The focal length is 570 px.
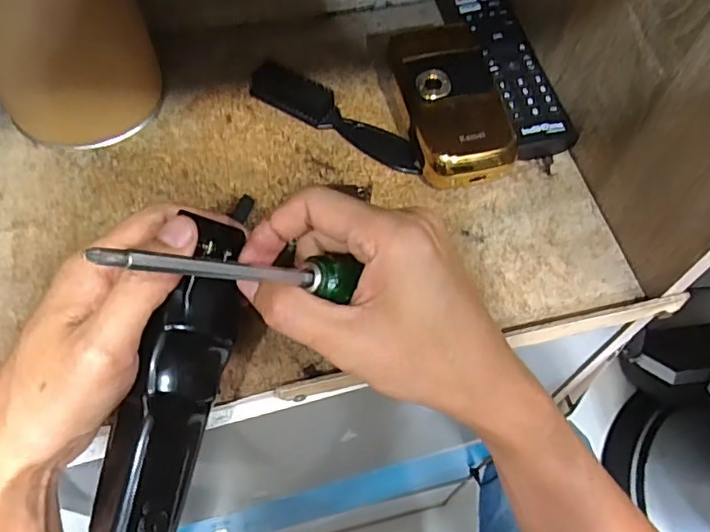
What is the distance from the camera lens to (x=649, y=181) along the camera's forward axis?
313 mm

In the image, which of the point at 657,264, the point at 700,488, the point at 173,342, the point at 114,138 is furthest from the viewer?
the point at 700,488

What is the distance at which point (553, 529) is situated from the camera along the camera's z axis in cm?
28.7

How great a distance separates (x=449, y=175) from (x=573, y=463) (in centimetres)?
18.3

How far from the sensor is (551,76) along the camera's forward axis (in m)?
0.397

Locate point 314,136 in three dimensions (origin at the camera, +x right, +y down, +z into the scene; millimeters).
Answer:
(-28, -89, 397)

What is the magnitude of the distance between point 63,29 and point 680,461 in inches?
48.00

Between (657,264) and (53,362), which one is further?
(657,264)

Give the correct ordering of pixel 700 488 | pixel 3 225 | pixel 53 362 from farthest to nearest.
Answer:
pixel 700 488 > pixel 3 225 > pixel 53 362

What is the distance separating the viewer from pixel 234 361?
1.032 ft

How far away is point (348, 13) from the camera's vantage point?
0.456 m

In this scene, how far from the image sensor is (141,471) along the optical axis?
0.853 feet

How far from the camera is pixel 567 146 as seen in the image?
1.266 ft

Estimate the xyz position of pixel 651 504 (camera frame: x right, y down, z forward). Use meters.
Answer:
(0.573, 0.461, 1.065)

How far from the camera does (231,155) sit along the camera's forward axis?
38.9cm

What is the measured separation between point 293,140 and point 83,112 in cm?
13.2

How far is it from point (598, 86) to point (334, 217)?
0.204 meters

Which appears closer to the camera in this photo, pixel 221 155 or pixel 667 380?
pixel 221 155

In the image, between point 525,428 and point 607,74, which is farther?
point 607,74

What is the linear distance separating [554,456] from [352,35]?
1.110 ft

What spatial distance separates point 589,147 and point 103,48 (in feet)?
0.997

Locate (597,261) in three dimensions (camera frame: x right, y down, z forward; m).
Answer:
(0.149, -0.002, 0.344)

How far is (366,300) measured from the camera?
250 mm
